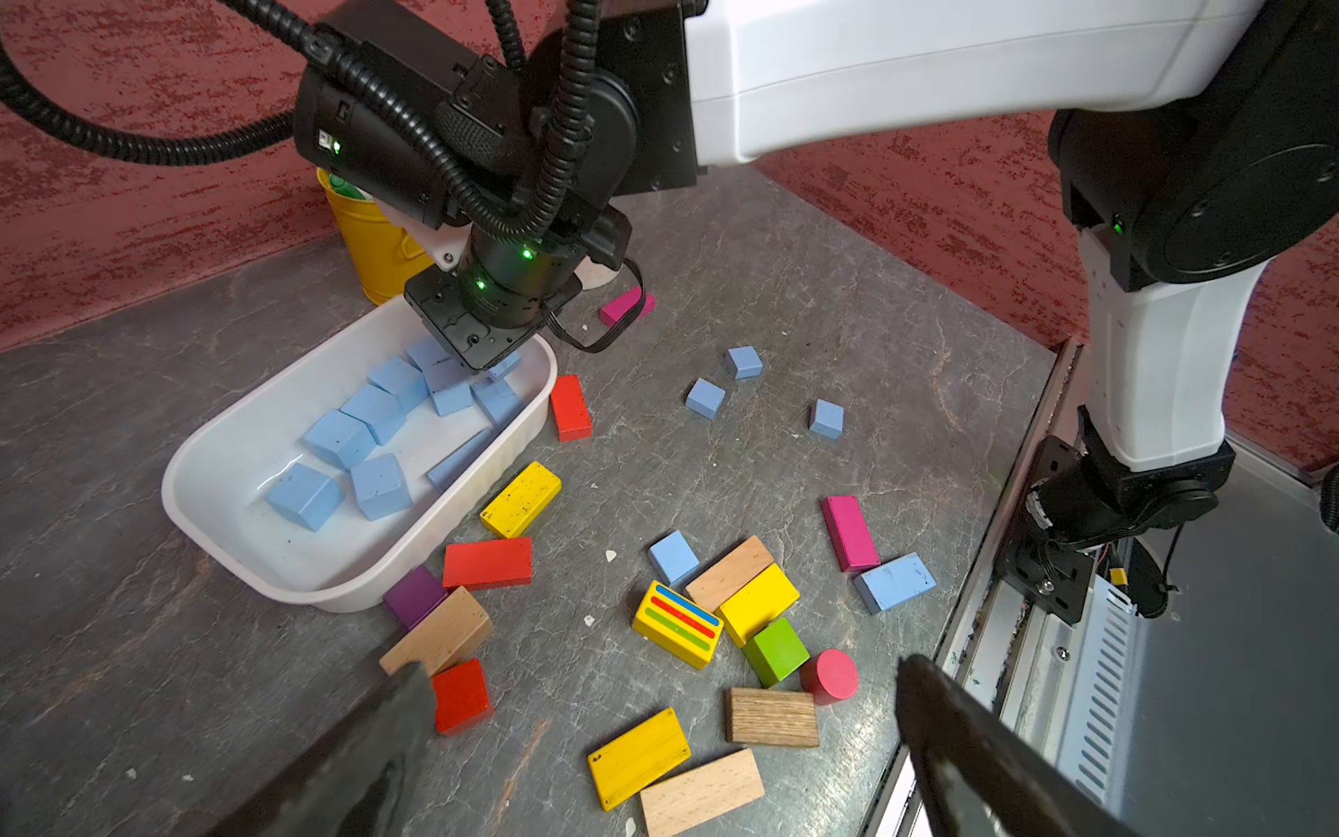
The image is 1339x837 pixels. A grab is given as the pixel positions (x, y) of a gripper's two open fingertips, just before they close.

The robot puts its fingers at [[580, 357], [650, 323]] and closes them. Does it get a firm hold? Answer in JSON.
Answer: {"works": true}

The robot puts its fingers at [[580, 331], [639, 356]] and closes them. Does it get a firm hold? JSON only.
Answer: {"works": true}

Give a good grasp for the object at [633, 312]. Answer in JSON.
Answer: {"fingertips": [[598, 328], [646, 349]]}

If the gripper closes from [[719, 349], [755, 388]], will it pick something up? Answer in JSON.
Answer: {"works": true}

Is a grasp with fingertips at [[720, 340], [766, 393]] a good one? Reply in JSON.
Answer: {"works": true}

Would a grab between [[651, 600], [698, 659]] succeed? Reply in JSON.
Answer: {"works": false, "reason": "too_narrow"}

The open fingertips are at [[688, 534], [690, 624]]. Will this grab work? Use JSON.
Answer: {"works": false, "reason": "finger_hits_object"}

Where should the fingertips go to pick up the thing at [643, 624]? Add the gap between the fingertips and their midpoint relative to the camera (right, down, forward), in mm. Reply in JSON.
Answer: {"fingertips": [[616, 614], [730, 651]], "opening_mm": 86, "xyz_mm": [7, 149, 341]}

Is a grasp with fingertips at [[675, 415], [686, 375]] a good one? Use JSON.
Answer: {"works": false, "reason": "slips"}

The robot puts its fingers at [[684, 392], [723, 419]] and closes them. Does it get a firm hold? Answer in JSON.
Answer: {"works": true}

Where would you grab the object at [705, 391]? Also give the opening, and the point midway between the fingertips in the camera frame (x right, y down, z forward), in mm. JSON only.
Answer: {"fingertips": [[681, 391], [727, 415]], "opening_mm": 52, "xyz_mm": [40, -10, 472]}

